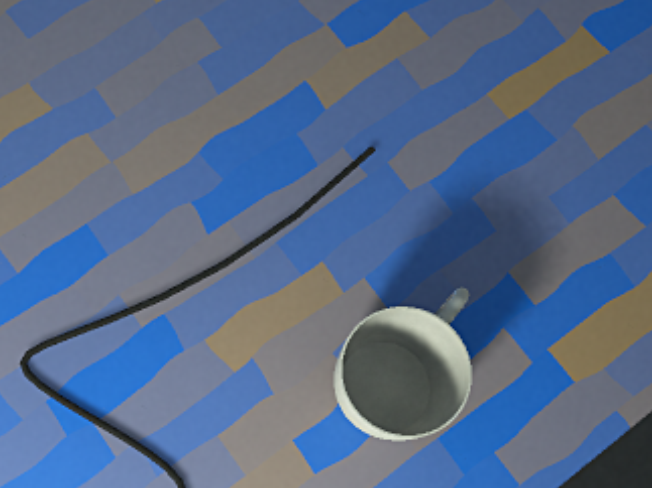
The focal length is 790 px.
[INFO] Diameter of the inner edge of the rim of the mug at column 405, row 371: 8.4 centimeters
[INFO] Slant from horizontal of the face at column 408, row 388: 0 deg
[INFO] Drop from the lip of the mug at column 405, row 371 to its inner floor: 7.8 centimeters
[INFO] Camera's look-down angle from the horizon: 71 deg
